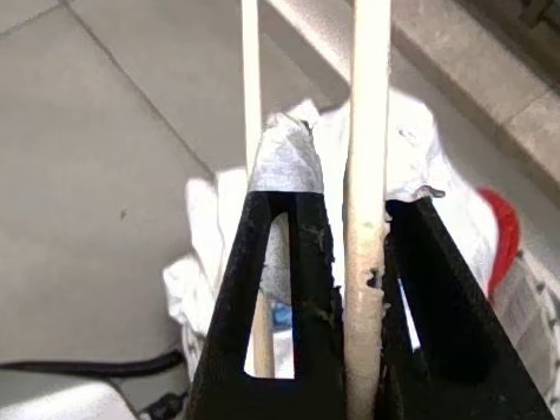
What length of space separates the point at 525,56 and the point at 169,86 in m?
0.558

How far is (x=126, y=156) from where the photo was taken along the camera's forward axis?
116.8cm

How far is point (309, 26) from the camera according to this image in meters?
1.190

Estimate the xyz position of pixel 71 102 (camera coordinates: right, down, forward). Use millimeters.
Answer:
(-329, -171, 1199)

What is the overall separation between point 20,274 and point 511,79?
0.706m

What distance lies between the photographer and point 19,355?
1026 millimetres

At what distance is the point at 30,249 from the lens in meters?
1.089

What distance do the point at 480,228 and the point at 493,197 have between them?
5.1cm

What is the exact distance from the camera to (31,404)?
0.766m

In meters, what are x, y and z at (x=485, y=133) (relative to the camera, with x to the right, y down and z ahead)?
(0.257, -0.097, 0.968)

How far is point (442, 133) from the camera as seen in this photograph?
1053mm

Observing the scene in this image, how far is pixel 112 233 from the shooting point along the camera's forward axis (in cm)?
111.0

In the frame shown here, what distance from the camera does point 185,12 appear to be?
1288 millimetres

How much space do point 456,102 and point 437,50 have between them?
0.070 metres

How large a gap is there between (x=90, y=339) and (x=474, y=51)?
0.630m

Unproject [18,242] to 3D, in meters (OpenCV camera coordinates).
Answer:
(-0.374, 0.045, 1.093)

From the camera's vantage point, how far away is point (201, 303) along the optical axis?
0.731 m

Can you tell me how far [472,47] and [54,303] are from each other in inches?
25.66
